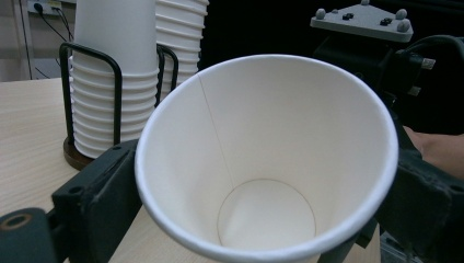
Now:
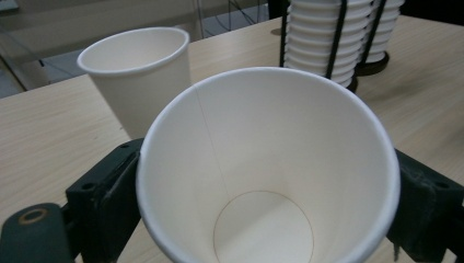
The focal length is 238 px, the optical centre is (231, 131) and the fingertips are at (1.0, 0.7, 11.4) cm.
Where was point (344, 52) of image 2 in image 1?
[132, 119]
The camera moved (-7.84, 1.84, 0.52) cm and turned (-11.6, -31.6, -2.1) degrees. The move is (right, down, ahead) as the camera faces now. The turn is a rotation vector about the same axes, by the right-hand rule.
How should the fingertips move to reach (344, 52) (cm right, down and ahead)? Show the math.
Match in image 1: (132, 119)
Lens distortion: small
Corrected for the turn = (132, 119) rotated by (11.6, 31.6, 2.1) degrees = (270, 70)
Disparity in x = 270 - 344 = -74 px
Pixels from centre = 270 - 231 = 39 px
Depth = (focal length * move right - pixels from centre * move ahead) / disparity = (238 * (-7.84) - 39 * 0.52) / (-74) = (-1865.92 - 20.28) / (-74) = -1886.2 / (-74) = 25.5 cm
Right of the camera = (x - centre x) * depth / focal length = (344 - 231) * 25.5 / 238 = 12.1 cm
Down from the camera = (y - centre y) * depth / focal length = (52 - 131) * 25.5 / 238 = -8.5 cm
Offset = (right, down, depth) - fingertips = (12.1, -8.5, 25.5) - (1.0, 0.7, 11.4) = (11.1, -9.2, 14.1) cm
Is that point where the fingertips would close? no
